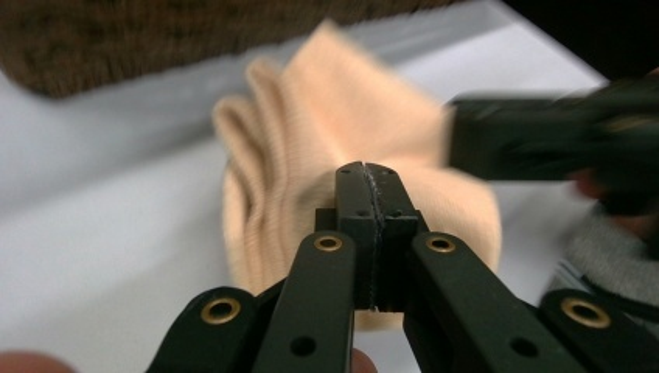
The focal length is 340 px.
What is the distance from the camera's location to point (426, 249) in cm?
6.7

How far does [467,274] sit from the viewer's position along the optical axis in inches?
2.36

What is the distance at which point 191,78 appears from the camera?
0.149 meters

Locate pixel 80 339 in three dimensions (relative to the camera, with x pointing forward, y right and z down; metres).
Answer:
(0.087, -0.064, 0.040)

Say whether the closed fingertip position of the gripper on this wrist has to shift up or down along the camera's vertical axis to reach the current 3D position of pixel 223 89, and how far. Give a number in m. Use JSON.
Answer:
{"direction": "up", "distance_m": 0.046}

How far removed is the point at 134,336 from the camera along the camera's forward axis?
0.091 meters

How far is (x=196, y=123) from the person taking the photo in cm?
13.7

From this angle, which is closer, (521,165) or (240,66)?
(521,165)

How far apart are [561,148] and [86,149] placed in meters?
0.150

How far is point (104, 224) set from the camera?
0.104 metres

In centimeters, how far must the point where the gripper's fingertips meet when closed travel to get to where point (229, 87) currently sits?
8.4

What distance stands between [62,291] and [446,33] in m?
0.276

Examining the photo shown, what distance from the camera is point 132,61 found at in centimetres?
13.0

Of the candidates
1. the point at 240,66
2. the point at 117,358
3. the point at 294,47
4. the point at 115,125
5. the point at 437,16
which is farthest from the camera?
the point at 437,16

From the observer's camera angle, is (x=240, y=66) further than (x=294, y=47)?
No

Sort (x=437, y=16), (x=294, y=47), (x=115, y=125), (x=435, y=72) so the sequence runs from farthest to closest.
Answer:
(x=437, y=16), (x=435, y=72), (x=294, y=47), (x=115, y=125)

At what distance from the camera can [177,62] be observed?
5.71 inches

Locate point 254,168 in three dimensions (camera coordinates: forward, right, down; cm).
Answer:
(11.1, -2.5, -0.6)

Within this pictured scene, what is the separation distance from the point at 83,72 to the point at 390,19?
0.196 m

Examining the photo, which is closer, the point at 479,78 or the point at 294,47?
the point at 294,47

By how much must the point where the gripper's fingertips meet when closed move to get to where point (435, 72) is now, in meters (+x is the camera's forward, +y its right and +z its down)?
(0.109, 0.060, -0.077)

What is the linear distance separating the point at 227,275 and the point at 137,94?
87mm

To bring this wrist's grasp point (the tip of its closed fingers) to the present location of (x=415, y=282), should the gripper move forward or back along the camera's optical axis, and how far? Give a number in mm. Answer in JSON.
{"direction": "back", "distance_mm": 44}

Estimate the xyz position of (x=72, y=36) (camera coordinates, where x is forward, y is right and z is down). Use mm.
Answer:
(111, -85, -50)

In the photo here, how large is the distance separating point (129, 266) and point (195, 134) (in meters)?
0.056

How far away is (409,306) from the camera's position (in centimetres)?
7.4

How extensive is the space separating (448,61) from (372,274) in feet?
0.670
